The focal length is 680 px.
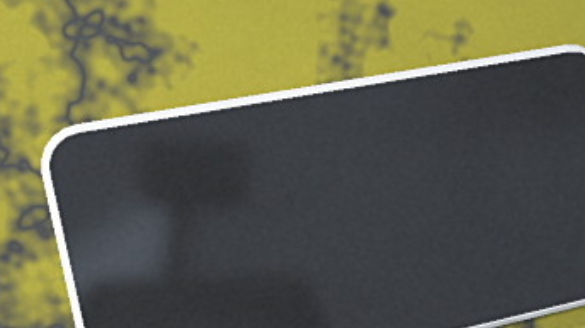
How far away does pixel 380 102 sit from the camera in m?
0.17

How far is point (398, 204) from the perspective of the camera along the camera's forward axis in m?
0.17

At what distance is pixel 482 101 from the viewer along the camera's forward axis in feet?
0.55

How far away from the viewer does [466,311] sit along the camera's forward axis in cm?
16.7

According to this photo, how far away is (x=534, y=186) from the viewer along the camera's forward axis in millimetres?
170

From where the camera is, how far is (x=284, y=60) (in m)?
0.17

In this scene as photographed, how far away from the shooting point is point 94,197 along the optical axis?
15.6 centimetres
